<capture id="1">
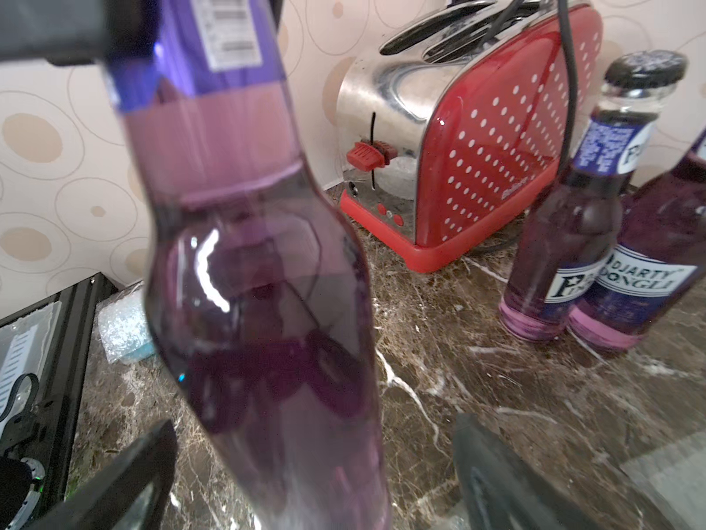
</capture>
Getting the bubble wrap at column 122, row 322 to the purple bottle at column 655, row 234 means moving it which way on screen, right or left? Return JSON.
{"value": "right"}
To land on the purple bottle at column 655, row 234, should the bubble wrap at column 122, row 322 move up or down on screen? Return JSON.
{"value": "up"}
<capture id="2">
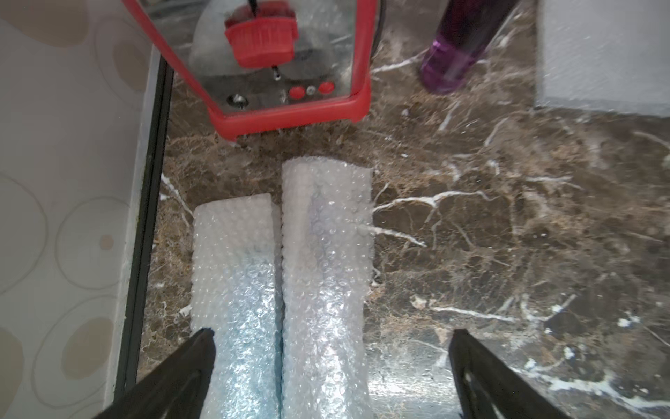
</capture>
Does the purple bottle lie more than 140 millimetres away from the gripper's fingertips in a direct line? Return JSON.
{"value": true}
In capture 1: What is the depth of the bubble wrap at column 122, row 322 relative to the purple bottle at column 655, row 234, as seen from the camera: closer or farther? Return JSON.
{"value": "farther"}
